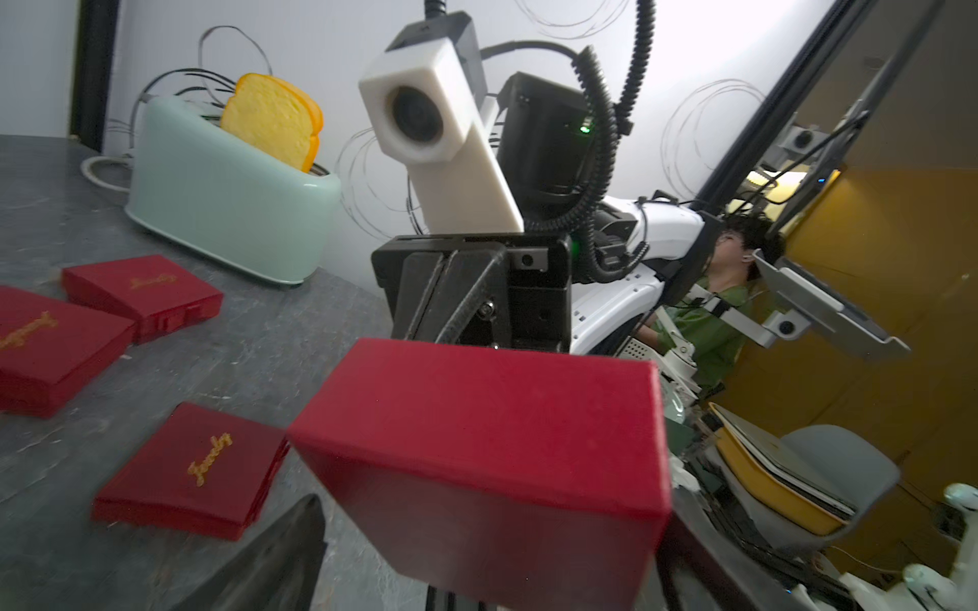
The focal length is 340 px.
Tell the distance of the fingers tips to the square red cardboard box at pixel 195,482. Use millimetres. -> 263mm
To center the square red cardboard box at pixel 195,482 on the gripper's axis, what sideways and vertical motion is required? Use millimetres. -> 207mm left, 125mm down
